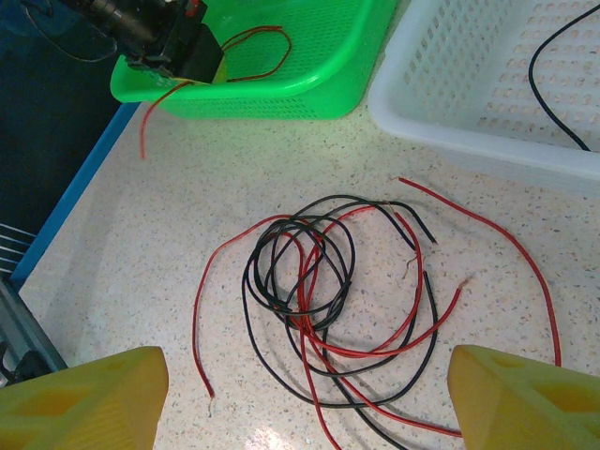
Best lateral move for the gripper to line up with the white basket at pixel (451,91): right.
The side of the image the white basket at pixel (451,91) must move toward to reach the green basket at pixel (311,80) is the left.
